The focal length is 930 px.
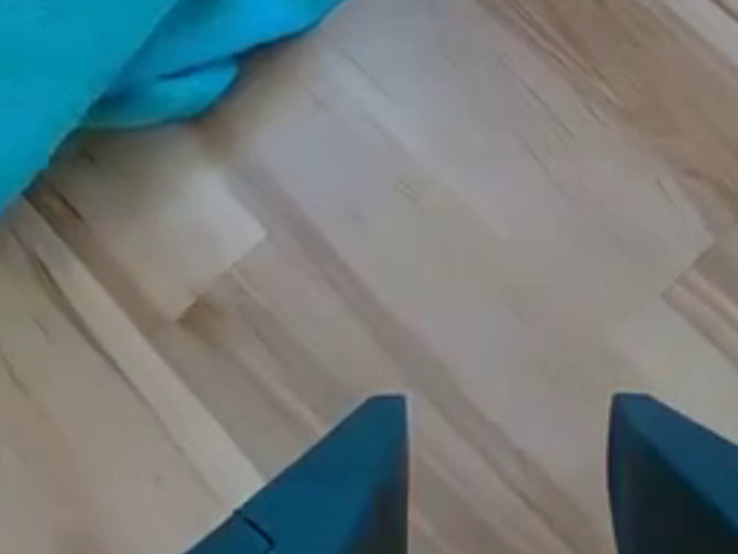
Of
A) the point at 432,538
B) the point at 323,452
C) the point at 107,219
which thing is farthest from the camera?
the point at 107,219

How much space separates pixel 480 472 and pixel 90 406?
0.11 metres

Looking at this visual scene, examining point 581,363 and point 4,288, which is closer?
point 581,363

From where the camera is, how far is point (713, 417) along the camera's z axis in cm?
22.6

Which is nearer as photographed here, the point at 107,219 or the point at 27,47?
the point at 27,47

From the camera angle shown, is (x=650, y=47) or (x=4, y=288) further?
(x=4, y=288)

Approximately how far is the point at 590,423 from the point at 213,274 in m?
0.11

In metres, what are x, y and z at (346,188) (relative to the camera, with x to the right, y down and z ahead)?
(-0.006, -0.025, 0.261)

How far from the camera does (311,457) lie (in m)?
0.09

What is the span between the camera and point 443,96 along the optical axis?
26.2 centimetres

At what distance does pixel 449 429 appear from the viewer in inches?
9.40

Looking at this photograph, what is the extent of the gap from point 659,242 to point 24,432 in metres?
0.18

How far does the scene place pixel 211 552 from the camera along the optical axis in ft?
0.23

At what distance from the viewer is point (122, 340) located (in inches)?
10.37

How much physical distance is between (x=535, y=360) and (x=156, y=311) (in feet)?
0.34

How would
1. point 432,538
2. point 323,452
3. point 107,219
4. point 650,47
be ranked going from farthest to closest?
point 107,219 → point 650,47 → point 432,538 → point 323,452

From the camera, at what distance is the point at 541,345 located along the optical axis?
0.784 ft

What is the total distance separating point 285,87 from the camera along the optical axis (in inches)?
10.75

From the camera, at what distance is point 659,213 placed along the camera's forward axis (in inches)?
9.50

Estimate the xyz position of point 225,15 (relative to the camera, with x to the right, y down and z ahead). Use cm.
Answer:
(-3.9, -7.3, 26.2)

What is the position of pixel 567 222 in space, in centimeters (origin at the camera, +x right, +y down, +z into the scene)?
(5.3, -1.5, 24.6)

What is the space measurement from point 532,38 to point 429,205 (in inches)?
2.23

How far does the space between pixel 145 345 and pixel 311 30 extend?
10.3 cm
